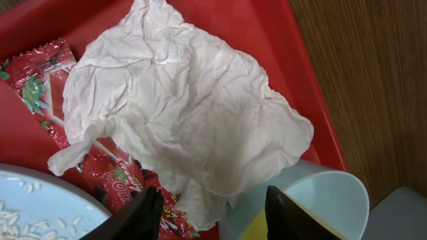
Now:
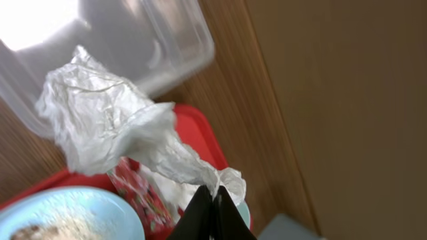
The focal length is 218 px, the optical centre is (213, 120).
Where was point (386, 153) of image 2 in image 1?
out of view
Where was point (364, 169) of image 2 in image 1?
out of view
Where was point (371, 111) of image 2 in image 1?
out of view
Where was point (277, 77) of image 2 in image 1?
out of view
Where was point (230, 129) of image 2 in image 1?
[325, 12]
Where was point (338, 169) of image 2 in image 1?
out of view
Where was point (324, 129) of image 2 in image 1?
out of view
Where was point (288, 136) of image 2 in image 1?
out of view
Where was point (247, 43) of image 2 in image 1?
out of view
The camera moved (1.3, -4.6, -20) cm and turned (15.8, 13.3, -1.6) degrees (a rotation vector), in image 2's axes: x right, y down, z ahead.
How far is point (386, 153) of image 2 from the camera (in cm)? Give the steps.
Match in image 1: out of view, so can't triangulate
Depth by eye ~ 33.5 cm
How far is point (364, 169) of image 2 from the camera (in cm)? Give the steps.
Match in image 1: out of view, so can't triangulate
Depth by eye ~ 37.8 cm
